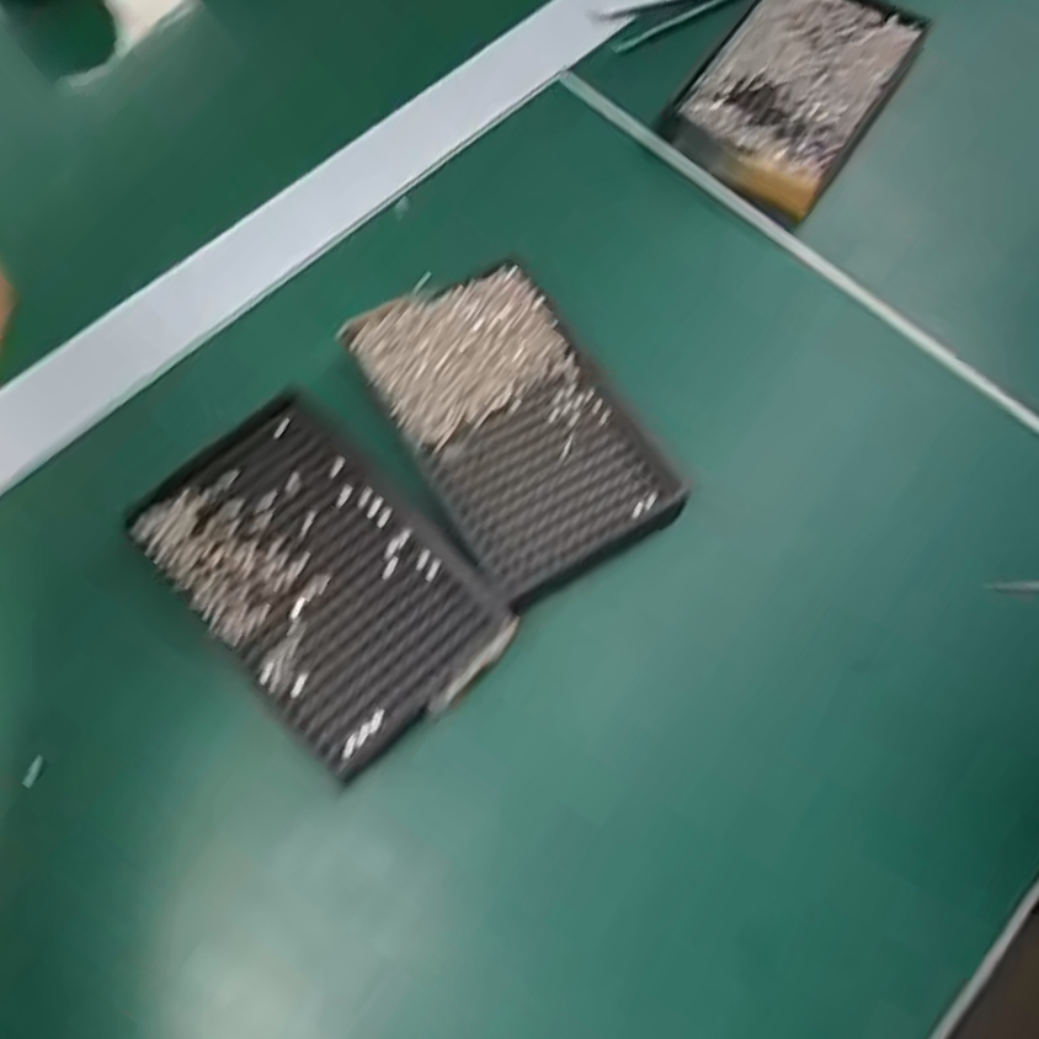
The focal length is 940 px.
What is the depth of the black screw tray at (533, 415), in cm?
39.4
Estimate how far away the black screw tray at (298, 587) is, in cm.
36.5
